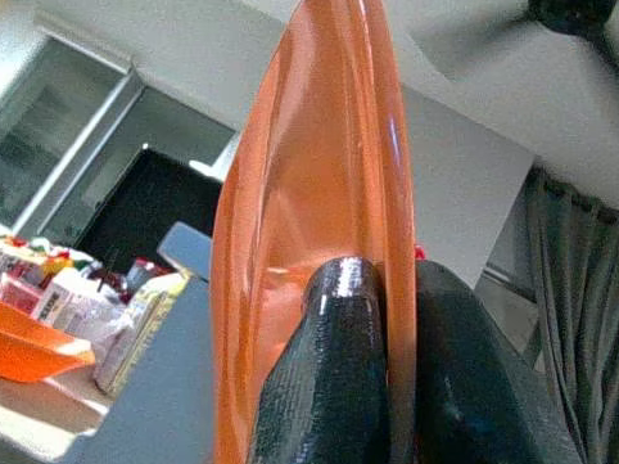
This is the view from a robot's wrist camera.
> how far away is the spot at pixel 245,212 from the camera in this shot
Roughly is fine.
198 mm, roughly.
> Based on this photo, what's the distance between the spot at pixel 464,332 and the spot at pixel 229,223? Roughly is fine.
That's roughly 159 mm.
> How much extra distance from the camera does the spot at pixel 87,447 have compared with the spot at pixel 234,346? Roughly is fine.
It's 251 mm deeper.
